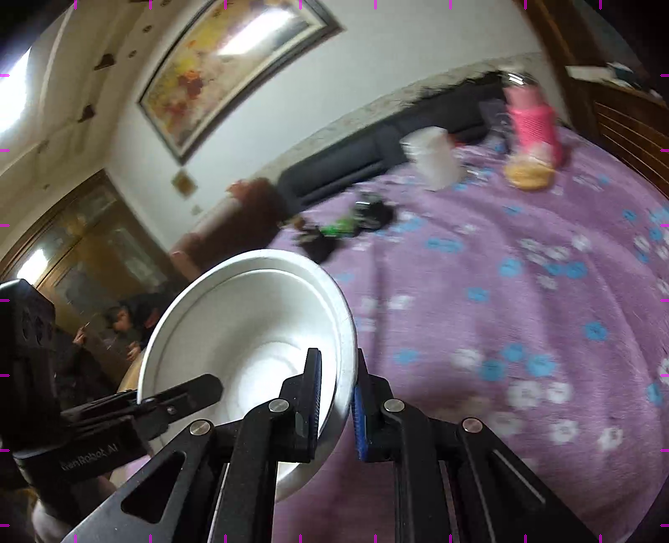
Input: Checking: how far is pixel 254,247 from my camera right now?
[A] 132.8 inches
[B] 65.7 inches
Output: B
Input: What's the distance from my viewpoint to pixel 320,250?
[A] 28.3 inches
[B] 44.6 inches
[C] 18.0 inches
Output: C
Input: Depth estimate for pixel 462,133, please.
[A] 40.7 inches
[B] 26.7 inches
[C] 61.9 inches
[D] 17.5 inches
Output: A
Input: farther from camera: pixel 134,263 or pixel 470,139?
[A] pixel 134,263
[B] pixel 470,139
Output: A
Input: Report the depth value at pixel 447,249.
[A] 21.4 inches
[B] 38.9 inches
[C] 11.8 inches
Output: C
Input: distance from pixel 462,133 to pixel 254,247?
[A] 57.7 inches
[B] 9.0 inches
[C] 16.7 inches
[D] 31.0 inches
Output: A
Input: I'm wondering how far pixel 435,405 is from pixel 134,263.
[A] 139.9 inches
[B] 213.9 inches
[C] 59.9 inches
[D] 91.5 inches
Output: A
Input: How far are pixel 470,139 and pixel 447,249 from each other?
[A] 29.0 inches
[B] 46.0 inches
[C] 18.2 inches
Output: B
